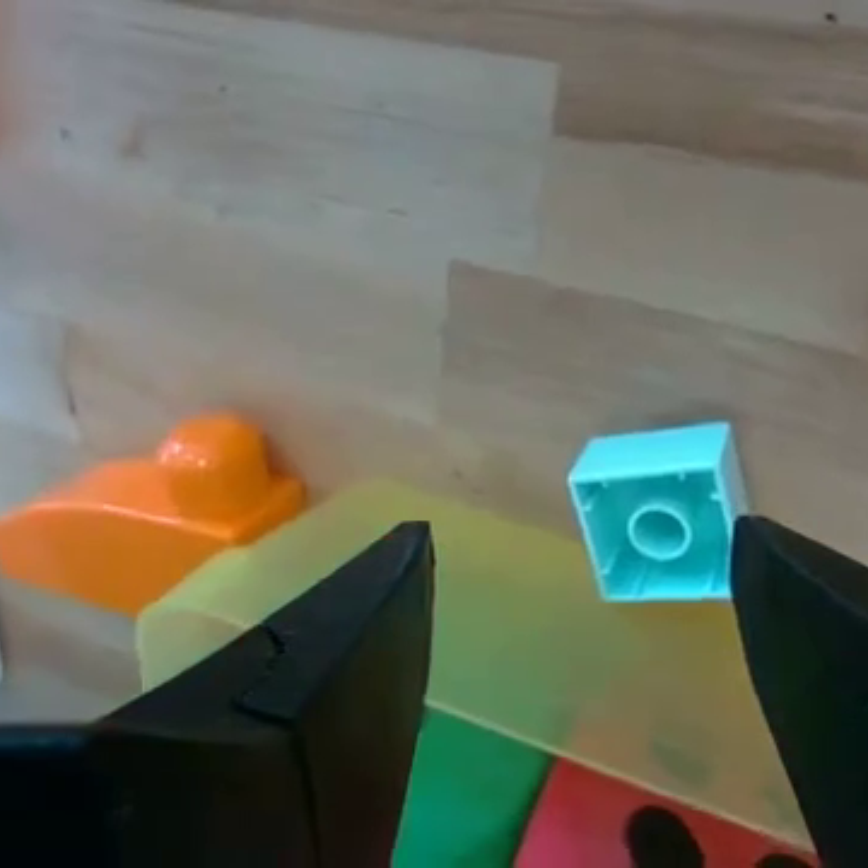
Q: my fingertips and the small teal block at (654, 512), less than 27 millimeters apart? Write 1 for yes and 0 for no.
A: 0
